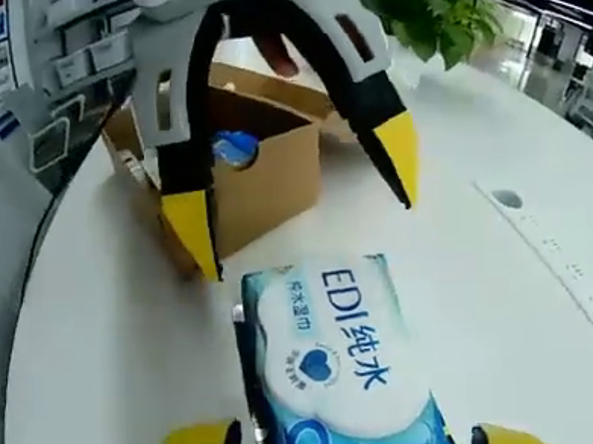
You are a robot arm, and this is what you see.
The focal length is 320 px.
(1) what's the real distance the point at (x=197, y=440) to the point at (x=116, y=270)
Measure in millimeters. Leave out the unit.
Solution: 252
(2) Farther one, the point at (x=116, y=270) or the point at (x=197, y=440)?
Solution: point at (x=116, y=270)
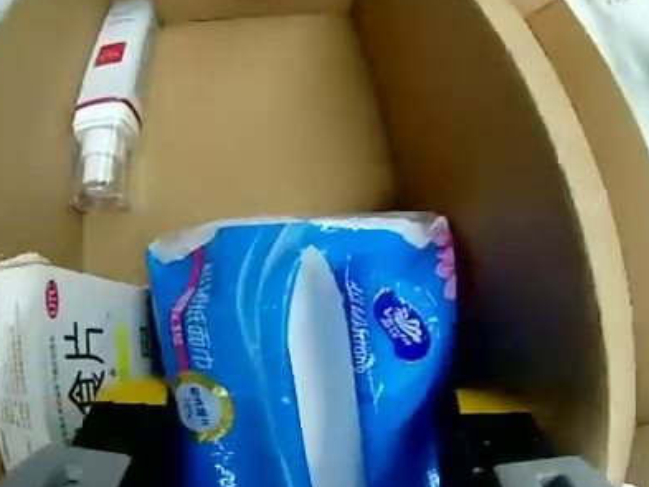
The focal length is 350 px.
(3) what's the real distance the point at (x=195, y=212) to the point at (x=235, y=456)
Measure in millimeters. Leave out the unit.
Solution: 98
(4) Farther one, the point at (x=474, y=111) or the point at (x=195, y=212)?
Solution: point at (x=195, y=212)
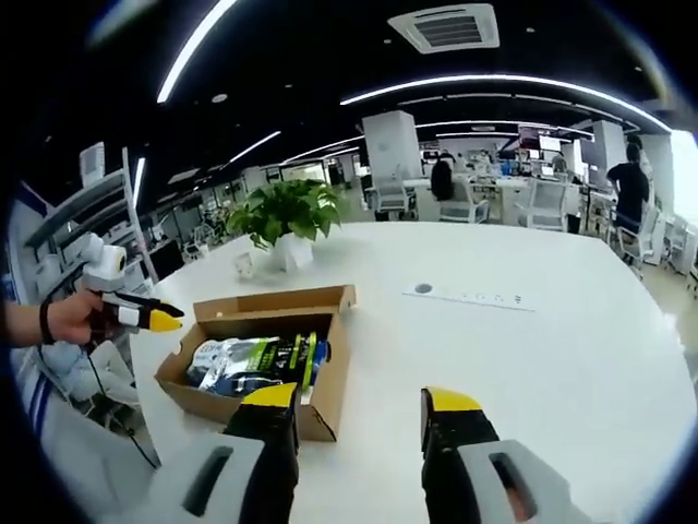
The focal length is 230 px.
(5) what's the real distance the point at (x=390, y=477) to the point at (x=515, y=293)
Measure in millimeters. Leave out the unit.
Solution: 420
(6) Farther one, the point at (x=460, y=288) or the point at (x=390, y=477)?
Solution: point at (x=460, y=288)
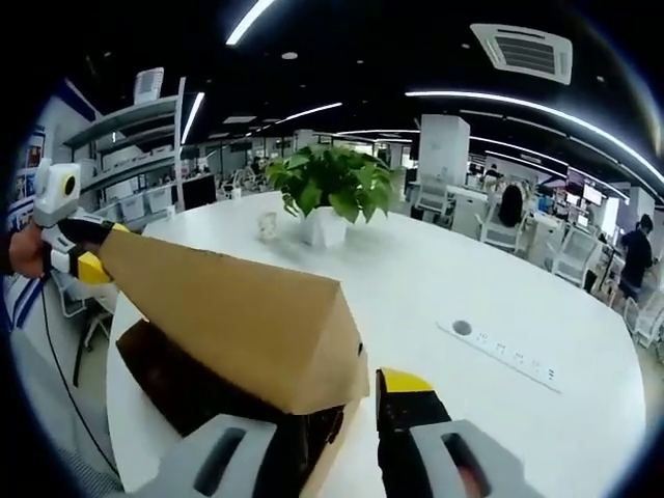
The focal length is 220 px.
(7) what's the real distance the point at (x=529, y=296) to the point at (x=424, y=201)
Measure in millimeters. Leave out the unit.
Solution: 2874
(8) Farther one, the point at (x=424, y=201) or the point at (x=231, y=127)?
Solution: point at (x=231, y=127)
